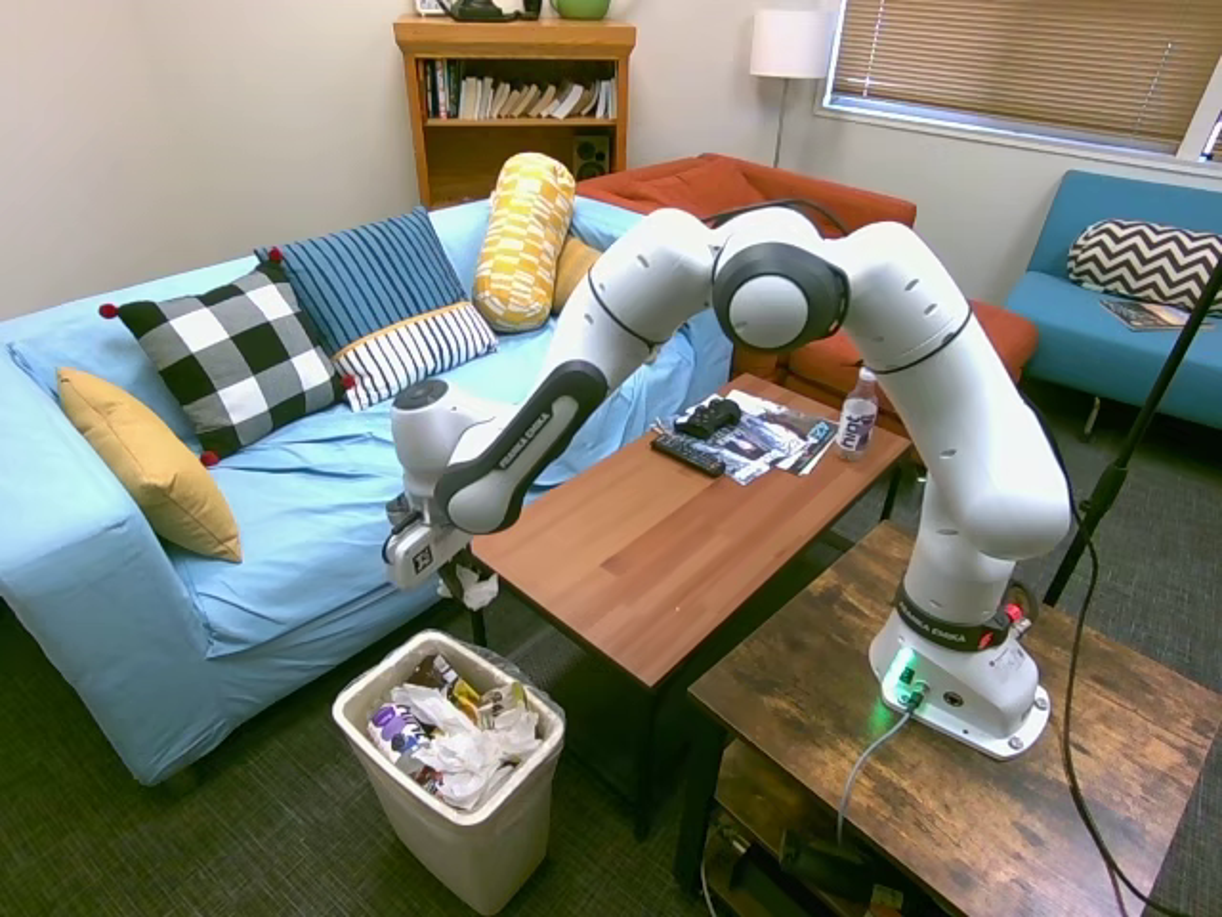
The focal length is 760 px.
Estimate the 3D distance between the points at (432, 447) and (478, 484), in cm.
10.7
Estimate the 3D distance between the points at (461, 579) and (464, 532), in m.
0.085
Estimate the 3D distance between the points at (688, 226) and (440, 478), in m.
0.429
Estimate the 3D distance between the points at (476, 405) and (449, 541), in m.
0.213
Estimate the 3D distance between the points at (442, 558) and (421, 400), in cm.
24.1
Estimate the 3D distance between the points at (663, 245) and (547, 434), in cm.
22.9
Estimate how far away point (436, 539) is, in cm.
100.1
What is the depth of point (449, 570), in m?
1.055
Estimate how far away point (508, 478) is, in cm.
83.2
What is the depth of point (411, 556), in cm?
96.6
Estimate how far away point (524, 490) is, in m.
0.842
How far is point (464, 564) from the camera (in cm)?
108.1
